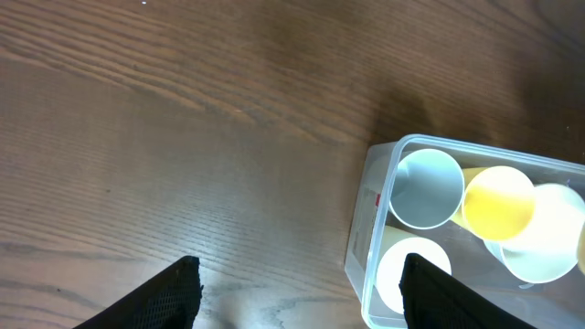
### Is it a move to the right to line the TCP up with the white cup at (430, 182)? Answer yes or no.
yes

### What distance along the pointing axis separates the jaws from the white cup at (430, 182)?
21.1 cm

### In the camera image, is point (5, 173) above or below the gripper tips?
above

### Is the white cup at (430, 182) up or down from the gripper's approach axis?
down

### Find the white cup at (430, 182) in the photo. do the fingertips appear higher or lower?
lower

